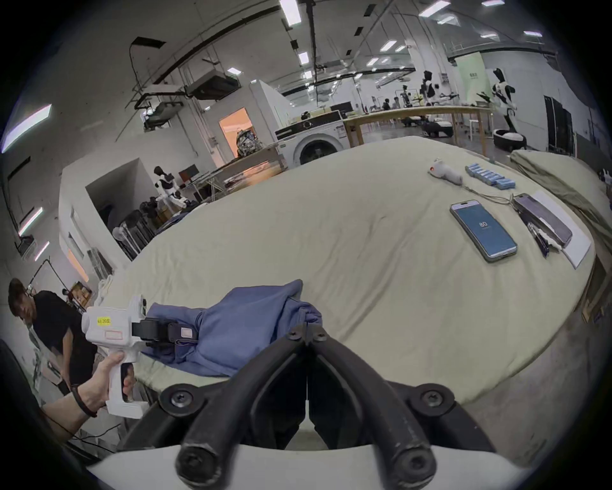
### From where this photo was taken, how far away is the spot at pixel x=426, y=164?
Approximately 48.9 centimeters.

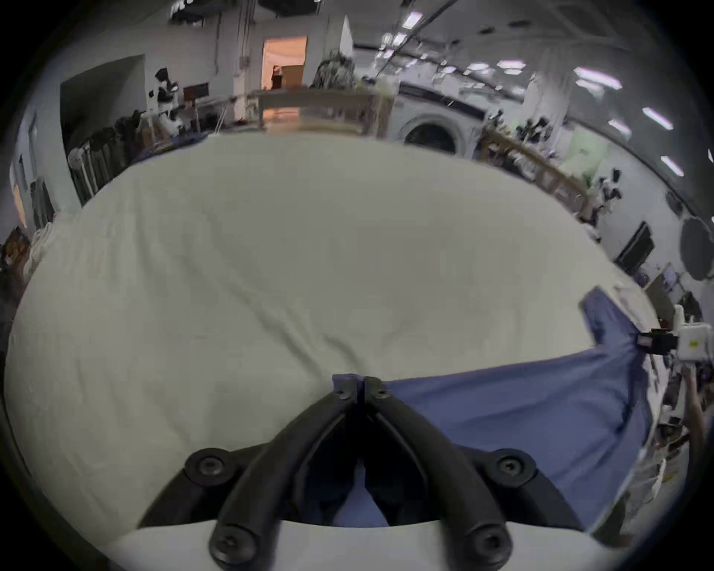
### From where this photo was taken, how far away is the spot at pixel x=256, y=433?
Approximately 12.7 centimeters.

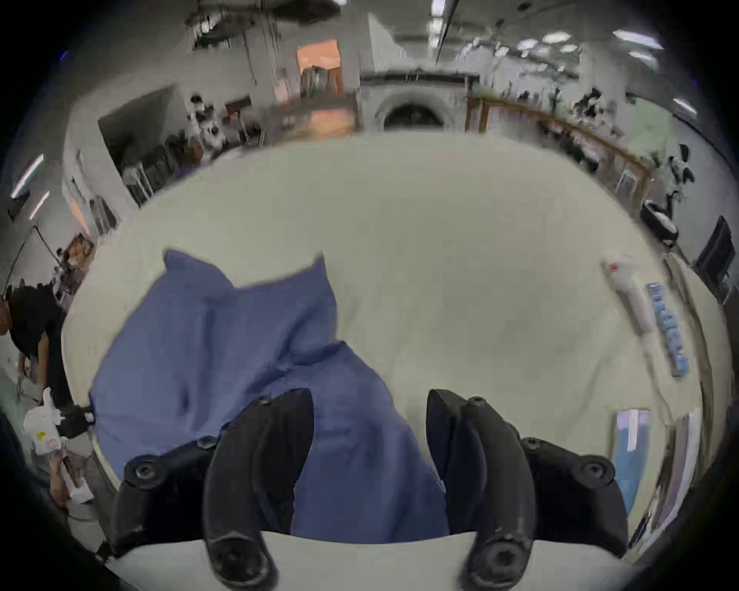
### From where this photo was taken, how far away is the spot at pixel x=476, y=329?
Approximately 17.0 centimeters.

